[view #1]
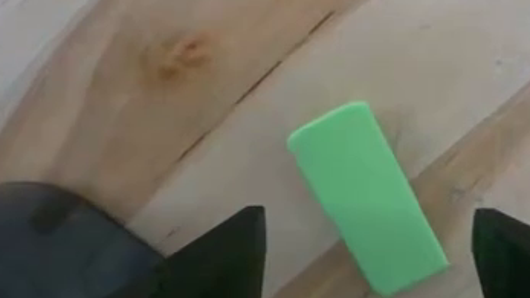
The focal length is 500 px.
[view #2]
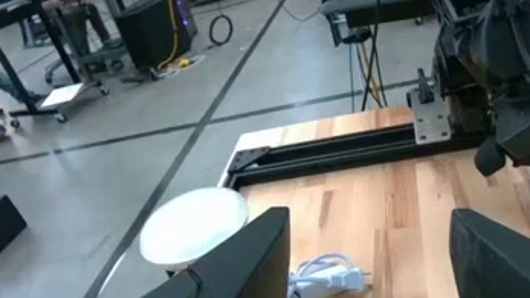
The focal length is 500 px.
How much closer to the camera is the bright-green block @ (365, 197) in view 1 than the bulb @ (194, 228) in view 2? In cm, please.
27.4 centimetres
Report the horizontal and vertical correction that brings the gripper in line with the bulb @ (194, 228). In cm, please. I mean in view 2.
left: 11.8 centimetres, down: 15.1 centimetres
